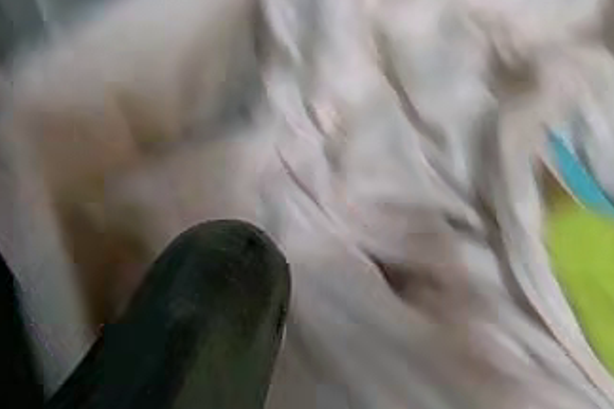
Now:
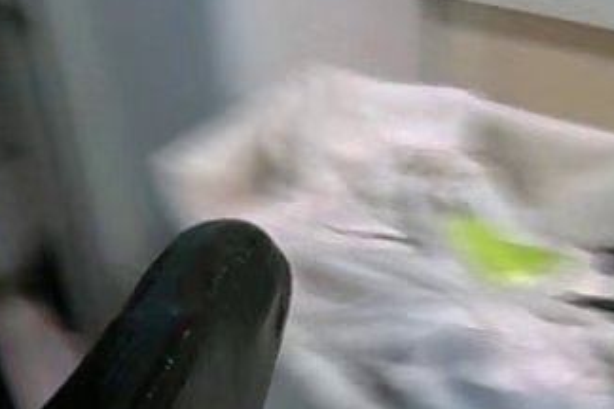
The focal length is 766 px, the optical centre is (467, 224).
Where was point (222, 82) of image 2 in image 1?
out of view
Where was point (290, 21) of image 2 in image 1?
out of view
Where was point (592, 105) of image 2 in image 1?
out of view
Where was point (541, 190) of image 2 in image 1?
out of view
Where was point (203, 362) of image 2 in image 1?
on the gripper
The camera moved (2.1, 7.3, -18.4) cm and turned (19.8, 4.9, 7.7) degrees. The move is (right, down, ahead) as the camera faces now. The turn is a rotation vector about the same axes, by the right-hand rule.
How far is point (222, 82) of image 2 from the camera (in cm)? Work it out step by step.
Match in image 1: out of view, so can't triangulate
Estimated depth ≈ 45.2 cm
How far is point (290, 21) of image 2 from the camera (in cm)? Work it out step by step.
Match in image 1: out of view, so can't triangulate
Estimated depth ≈ 47.3 cm
